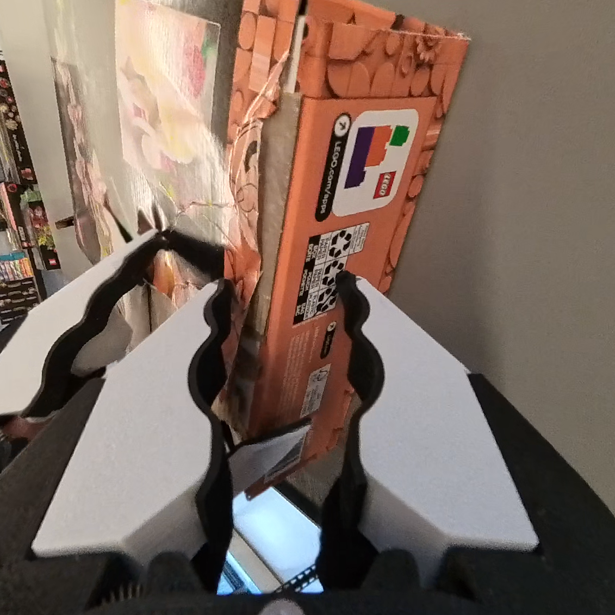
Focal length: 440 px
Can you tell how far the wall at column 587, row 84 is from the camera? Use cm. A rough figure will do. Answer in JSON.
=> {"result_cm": 11}
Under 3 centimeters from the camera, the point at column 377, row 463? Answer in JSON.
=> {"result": false}
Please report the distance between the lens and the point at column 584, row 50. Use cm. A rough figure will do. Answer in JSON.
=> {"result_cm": 11}
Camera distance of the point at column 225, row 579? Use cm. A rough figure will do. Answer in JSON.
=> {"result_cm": 222}
